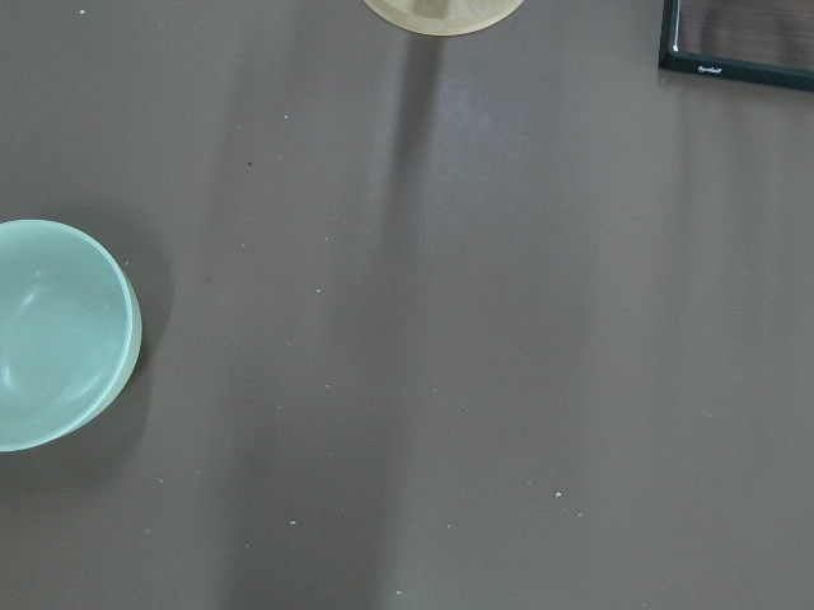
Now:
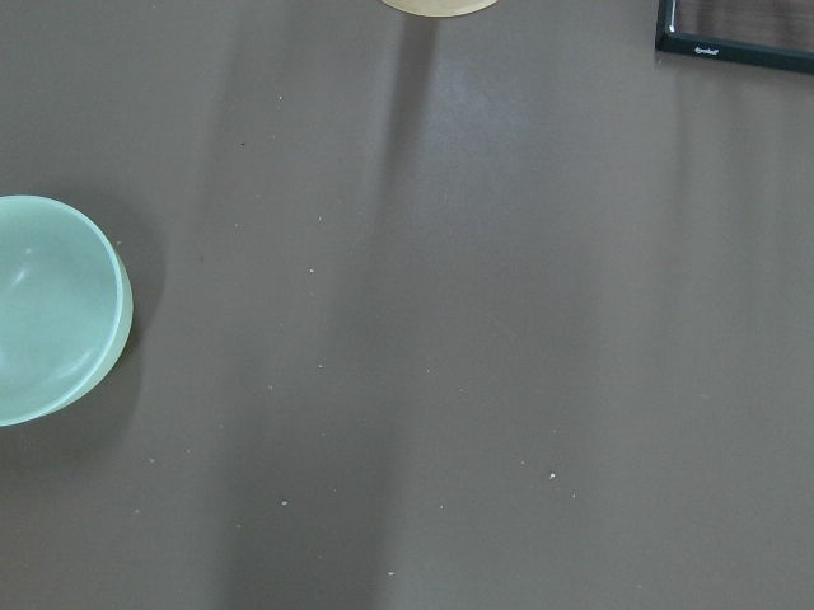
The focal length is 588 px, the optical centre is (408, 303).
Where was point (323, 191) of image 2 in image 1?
[329, 211]
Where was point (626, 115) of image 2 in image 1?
[630, 133]
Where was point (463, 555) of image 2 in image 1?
[470, 574]
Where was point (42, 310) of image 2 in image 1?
[51, 331]
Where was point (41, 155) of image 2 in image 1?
[48, 176]
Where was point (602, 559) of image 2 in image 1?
[607, 578]
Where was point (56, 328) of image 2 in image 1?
[65, 349]
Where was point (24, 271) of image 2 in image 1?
[33, 292]
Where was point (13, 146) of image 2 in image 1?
[20, 167]
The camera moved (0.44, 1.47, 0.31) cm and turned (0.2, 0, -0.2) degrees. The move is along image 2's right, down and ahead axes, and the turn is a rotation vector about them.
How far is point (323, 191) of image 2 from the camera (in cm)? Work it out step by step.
Same point in image 1: (329, 211)
Lens distortion: small
Without the rotation = (329, 211) rotated by (-0.2, 0, 0.2) degrees = (329, 213)
Shift in y = 213 - 191 = 22 px
Pixels from centre = 213 - 303 = -90 px
Depth = (focal length × move down - pixels from centre × move ahead) / shift = (588 × 1.47 - (-90) × 0.31) / 22 = (864.36 - (-27.9)) / 22 = 892.26 / 22 = 40.6 cm
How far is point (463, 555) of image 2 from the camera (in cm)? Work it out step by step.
Same point in image 1: (470, 574)
Lens distortion: small
Without the rotation = (470, 574) rotated by (-0.2, 0, 0.2) degrees = (469, 577)
Shift in y = 577 - 555 = 22 px
Pixels from centre = 577 - 303 = 274 px
Depth = (focal length × move down - pixels from centre × move ahead) / shift = (588 × 1.47 - 274 × 0.31) / 22 = (864.36 - 84.94) / 22 = 779.42 / 22 = 35.4 cm
